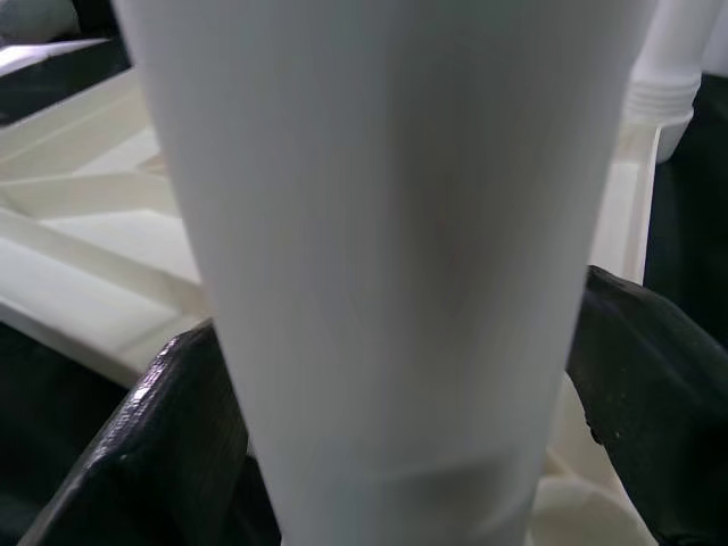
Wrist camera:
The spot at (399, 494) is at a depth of 6 cm.
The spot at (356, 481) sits 6 cm from the camera.
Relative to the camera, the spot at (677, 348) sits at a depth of 6 cm.
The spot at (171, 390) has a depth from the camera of 6 cm.
